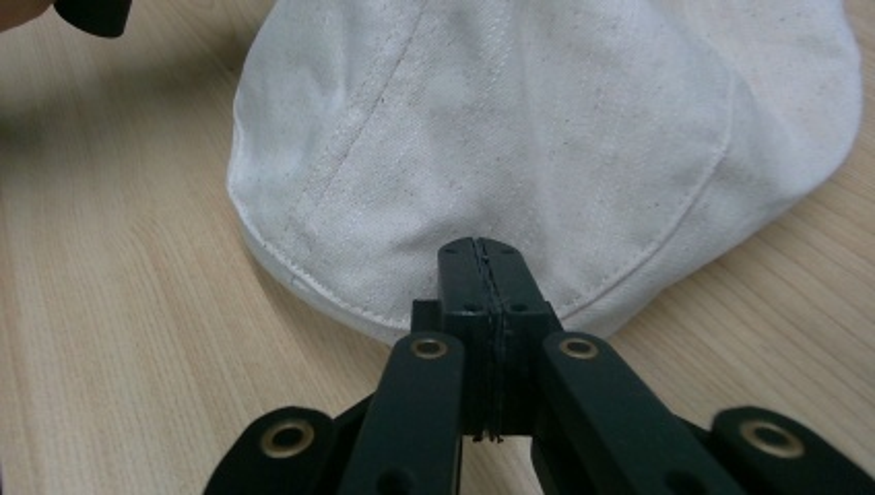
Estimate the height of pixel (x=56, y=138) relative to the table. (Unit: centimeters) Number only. 0.0
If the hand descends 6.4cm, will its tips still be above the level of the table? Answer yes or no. No.
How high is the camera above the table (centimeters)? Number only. 12.6
